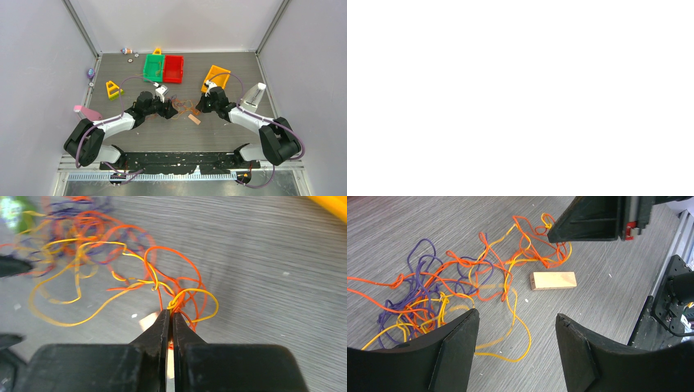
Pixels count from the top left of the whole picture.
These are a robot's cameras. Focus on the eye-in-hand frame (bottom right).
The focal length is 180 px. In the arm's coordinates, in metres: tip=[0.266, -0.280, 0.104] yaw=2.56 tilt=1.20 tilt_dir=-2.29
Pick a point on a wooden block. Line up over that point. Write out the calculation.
Wooden block: at (553, 280)
Going straight down, the gripper lands at: (493, 327)
Offset right in the image ≈ 0.084 m
Offset up in the image ≈ 0.072 m
Image right, in the arm's axes = (cos(yaw), sin(yaw)) = (cos(2.56), sin(2.56)) = (-0.836, 0.549)
Image up, in the arm's axes = (-sin(yaw), cos(yaw)) = (-0.549, -0.836)
Move = offset right × image right + offset up × image up = 0.084 × (-0.836, 0.549) + 0.072 × (-0.549, -0.836) = (-0.110, -0.014) m
Target = tip + move = (0.266, -0.280) + (-0.110, -0.014) = (0.156, -0.294) m
Distance to move = √((-0.110)² + (-0.014)²) = 0.111 m
Lined up before the move (within 0.02 m)? 0.111 ≥ 0.02, so no
